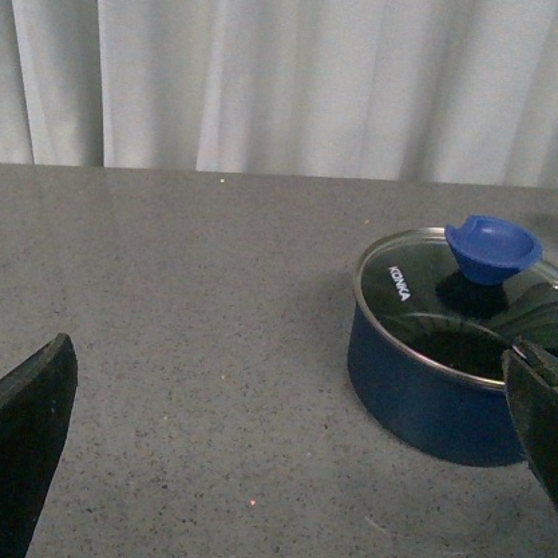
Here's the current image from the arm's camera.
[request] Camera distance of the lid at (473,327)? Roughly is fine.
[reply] Roughly 0.34 metres
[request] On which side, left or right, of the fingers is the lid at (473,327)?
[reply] Right
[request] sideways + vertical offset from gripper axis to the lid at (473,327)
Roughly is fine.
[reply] Right by 0.14 metres / down by 0.15 metres
